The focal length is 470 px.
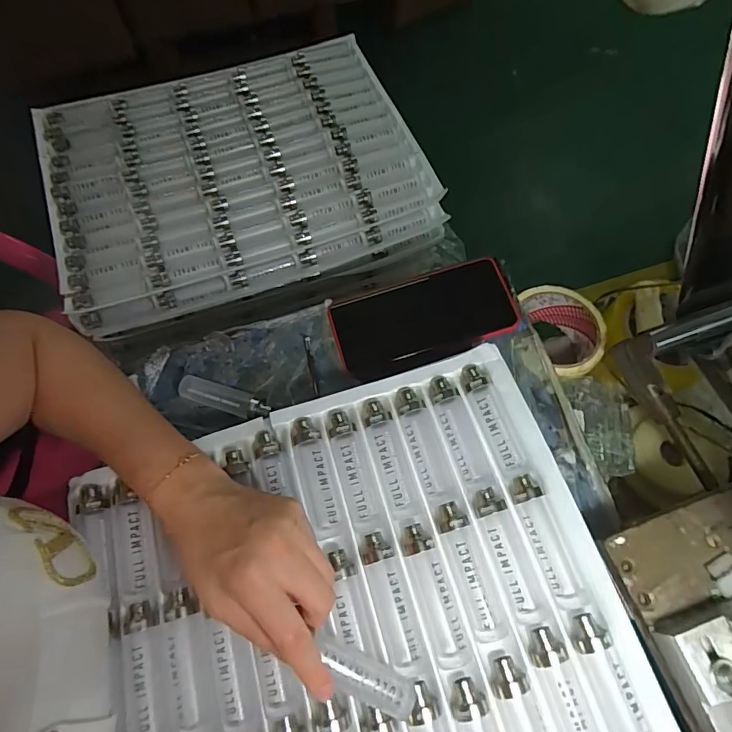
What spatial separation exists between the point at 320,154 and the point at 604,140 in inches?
30.21

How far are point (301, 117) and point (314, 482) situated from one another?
51.4 centimetres

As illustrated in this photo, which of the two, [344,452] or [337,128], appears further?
[337,128]

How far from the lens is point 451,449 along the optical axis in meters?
0.331

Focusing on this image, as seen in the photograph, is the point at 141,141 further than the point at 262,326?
Yes

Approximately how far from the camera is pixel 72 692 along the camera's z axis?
0.784ft

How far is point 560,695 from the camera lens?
270mm

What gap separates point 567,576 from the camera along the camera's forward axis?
29.5 centimetres

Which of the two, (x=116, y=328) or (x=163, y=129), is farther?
(x=163, y=129)

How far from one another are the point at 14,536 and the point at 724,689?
0.387 metres

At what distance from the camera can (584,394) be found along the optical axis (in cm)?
40.8

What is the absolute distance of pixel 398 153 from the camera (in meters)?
0.601

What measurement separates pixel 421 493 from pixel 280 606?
117 mm

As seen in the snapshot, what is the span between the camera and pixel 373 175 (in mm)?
583

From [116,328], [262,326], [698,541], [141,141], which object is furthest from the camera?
[141,141]

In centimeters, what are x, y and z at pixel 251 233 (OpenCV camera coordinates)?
(-13.7, -15.8, 55.8)

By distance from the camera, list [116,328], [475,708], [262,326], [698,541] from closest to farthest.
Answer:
[475,708] → [698,541] → [262,326] → [116,328]

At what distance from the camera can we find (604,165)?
1099mm

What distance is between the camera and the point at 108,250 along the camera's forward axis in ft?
1.748

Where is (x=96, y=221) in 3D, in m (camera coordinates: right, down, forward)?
(-0.315, -0.169, 0.547)

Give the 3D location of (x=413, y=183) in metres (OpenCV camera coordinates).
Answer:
(0.059, -0.227, 0.581)

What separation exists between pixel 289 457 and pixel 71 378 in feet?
0.537

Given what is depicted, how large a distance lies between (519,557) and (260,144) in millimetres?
572
